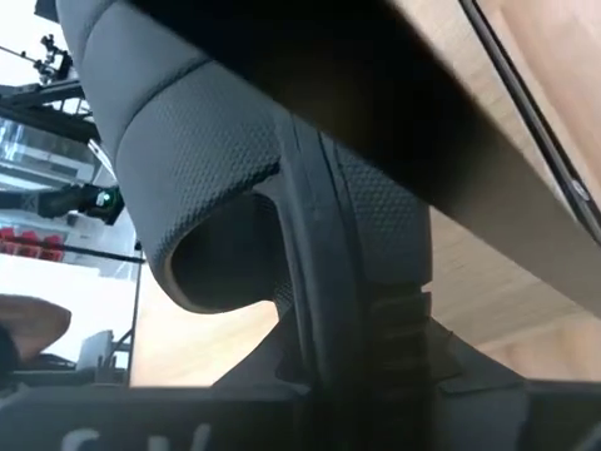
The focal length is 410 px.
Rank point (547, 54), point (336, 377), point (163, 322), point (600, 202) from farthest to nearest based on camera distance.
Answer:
point (163, 322), point (547, 54), point (600, 202), point (336, 377)

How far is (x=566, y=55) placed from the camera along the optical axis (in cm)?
16.7

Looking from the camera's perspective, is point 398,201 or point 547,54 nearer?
point 398,201

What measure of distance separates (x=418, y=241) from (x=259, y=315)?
0.565 feet

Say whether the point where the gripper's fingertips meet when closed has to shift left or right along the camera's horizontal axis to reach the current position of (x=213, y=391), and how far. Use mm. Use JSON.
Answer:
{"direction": "left", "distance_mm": 21}

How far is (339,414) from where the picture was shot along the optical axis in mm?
69

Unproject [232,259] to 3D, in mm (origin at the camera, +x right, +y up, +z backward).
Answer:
(-23, -12, -139)

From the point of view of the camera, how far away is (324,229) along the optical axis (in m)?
0.07

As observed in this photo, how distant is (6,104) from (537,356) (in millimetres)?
768

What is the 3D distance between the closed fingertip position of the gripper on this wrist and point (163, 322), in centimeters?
29.4

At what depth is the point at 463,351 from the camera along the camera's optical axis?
68 millimetres

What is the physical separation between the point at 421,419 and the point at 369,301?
2.1 cm

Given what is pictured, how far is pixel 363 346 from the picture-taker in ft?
0.23

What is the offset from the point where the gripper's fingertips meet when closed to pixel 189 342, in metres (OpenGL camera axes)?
(-0.096, -0.068, -0.196)

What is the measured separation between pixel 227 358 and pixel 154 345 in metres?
0.15

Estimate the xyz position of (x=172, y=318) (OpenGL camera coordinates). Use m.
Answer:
(-0.108, -0.079, -0.347)

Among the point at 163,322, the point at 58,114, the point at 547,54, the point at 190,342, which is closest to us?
the point at 547,54

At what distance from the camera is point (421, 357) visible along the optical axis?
0.07 meters

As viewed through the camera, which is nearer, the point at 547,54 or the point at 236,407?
the point at 236,407

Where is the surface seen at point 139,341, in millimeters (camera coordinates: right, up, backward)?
(-159, -115, -406)

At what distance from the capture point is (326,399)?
69mm

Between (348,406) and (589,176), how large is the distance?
5.46 inches

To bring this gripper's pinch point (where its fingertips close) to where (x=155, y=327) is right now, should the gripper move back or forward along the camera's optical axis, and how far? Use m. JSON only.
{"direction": "forward", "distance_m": 0.266}

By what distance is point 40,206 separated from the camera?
85.9cm

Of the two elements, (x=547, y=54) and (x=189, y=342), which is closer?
(x=547, y=54)

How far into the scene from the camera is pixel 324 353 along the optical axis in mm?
69
